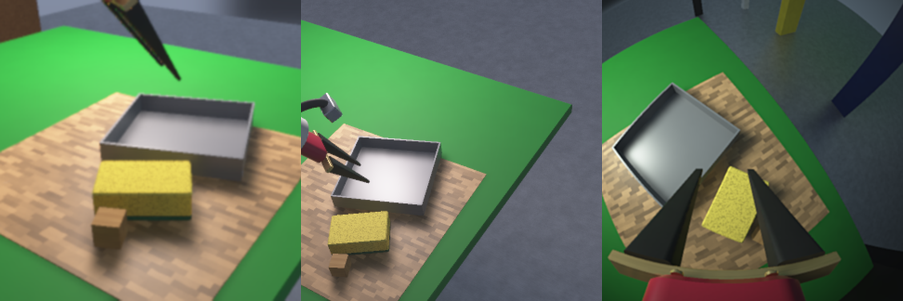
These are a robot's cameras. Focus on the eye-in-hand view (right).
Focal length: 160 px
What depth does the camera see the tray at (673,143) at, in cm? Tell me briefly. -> The distance between the lens and the tray at (673,143) is 30.2 cm.
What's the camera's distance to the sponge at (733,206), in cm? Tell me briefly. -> The camera is separated from the sponge at (733,206) by 25.5 cm.
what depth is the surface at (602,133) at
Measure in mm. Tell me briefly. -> From the lens, the surface at (602,133) is about 283 mm away.
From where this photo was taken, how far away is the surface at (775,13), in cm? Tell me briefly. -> The camera is separated from the surface at (775,13) by 188.5 cm.
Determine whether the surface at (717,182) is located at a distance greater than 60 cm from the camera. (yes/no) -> No
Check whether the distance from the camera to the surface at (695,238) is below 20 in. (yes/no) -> Yes
